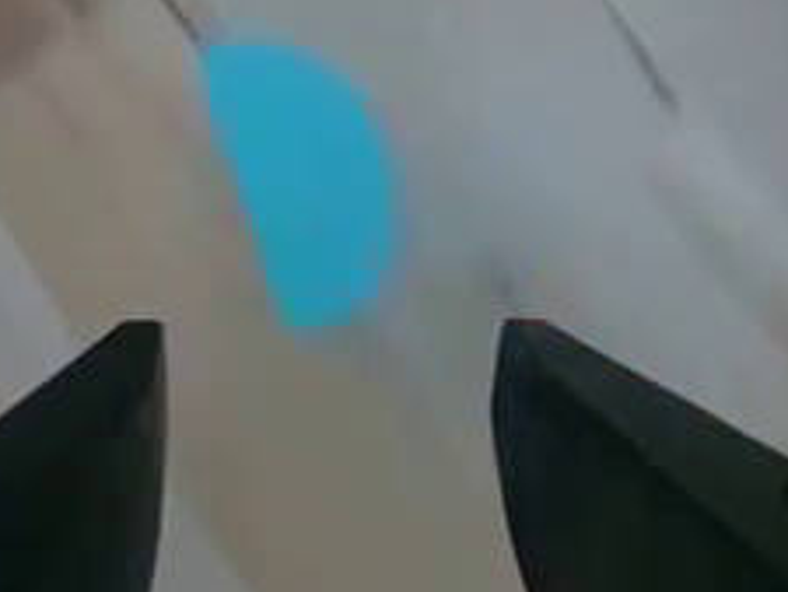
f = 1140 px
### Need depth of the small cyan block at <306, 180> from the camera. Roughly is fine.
16 centimeters.

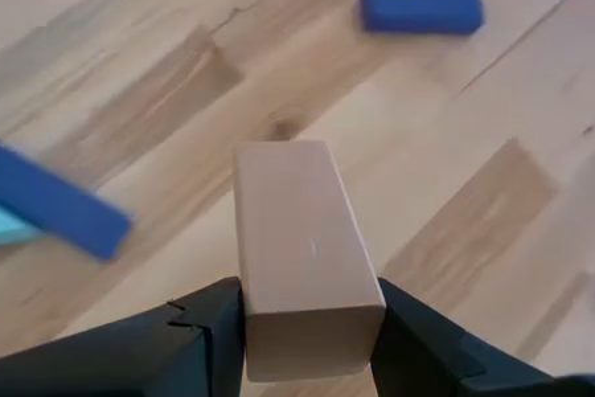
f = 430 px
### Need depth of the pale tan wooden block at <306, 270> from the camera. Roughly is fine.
9 centimeters.

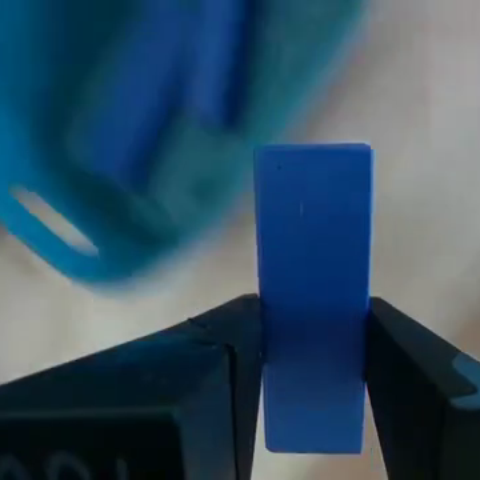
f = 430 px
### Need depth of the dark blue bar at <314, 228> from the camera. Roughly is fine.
9 centimeters.

